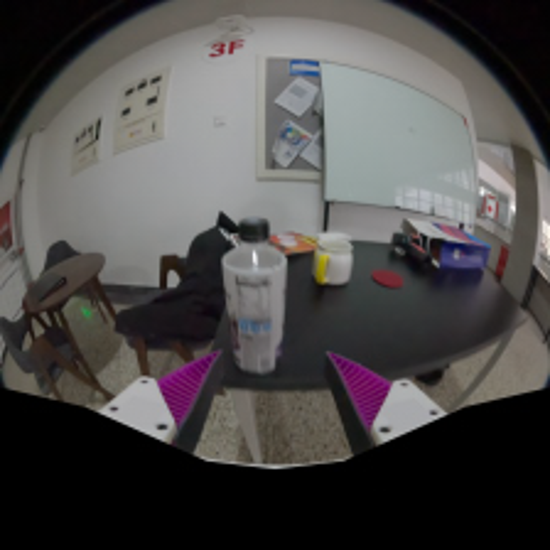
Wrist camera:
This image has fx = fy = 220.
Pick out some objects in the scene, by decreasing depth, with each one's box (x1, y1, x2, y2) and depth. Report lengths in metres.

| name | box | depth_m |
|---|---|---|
| wooden chair | [160, 255, 187, 290] | 1.074 |
| orange book | [270, 231, 317, 255] | 0.726 |
| black jacket | [115, 226, 231, 344] | 0.657 |
| red round coaster | [373, 270, 403, 287] | 0.497 |
| white mug | [312, 238, 354, 285] | 0.439 |
| clear plastic bottle | [221, 219, 287, 373] | 0.193 |

